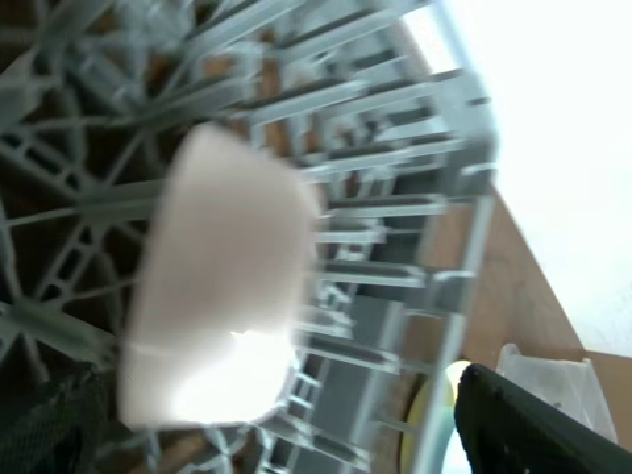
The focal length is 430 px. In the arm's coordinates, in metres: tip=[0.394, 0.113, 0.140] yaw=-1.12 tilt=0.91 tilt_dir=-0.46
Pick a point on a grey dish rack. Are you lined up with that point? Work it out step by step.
Grey dish rack: at (11, 105)
Where the gripper would land if it went straight down: (172, 357)
Gap right in the image ≈ -0.024 m
Gap up in the image ≈ 0.090 m
Image right, in the arm's axes = (cos(yaw), sin(yaw)) = (cos(-1.12), sin(-1.12)) = (0.436, -0.900)
Image up, in the arm's axes = (-sin(yaw), cos(yaw)) = (0.900, 0.436)
Move = gap right × image right + gap up × image up = -0.024 × (0.436, -0.900) + 0.090 × (0.900, 0.436) = (0.071, 0.061) m
Goal = tip + move = (0.394, 0.113) + (0.071, 0.061) = (0.465, 0.174) m
Length of the move = √(0.071² + 0.061²) = 0.094 m
Lined up (within 0.02 m)? 0.094 ≥ 0.02, so no
